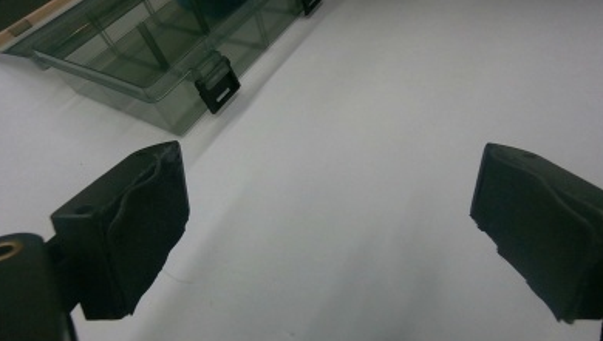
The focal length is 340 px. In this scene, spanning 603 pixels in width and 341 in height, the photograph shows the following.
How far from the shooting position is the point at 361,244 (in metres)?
0.151

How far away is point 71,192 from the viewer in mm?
204

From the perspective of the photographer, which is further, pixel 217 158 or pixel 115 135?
pixel 115 135

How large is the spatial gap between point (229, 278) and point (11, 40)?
36.1 centimetres

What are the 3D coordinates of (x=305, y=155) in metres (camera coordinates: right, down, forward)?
(0.002, -0.009, 0.188)

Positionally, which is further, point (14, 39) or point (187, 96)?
point (14, 39)

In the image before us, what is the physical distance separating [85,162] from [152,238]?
0.173m

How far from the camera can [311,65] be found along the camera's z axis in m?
0.235

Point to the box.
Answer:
(143, 57)

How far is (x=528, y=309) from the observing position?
0.404 feet

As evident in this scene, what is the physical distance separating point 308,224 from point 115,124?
164 millimetres

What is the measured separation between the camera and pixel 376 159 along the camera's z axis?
0.582ft

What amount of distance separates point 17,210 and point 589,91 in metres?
0.335

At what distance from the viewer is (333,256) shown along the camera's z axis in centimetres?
15.0

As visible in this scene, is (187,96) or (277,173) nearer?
(277,173)

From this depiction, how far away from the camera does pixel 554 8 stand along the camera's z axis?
0.227 meters

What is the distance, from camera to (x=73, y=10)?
25.4 centimetres

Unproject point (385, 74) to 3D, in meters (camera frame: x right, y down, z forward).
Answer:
(0.054, -0.062, 0.216)
